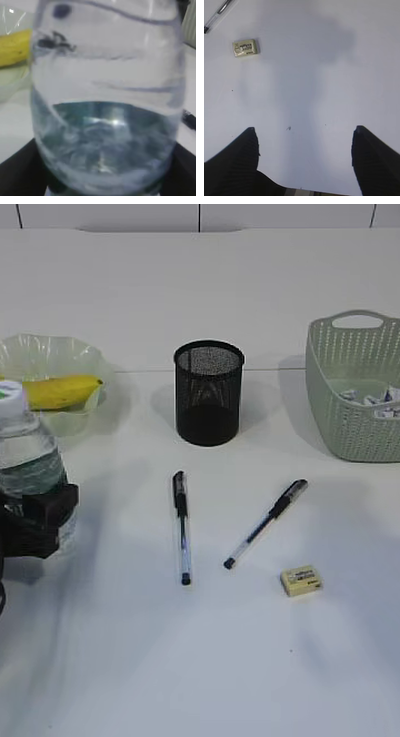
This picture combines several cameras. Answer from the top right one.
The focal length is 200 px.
[request] How far do the fingertips need to slide left or right to match up with the eraser at [246, 47]?
[reply] 8 cm left
[request] With 13 cm more along my pointing direction, would I still be short of the eraser at [246, 47]?
[reply] Yes
